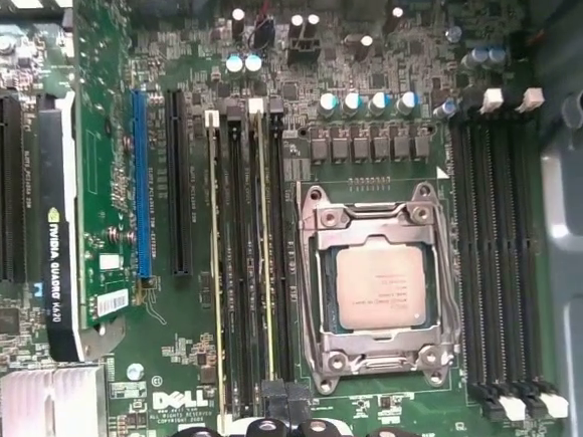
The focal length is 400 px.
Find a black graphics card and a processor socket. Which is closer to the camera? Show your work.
Black graphics card: pixel (58, 231), depth ≈ 12.6 cm
Processor socket: pixel (381, 286), depth ≈ 19.3 cm
Compare the depths: 12.6 < 19.3
Closer: black graphics card
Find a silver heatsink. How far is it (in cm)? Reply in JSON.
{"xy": [51, 412], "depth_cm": 18.2}
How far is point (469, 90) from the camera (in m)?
0.198
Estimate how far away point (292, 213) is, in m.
0.199
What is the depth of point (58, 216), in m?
0.126
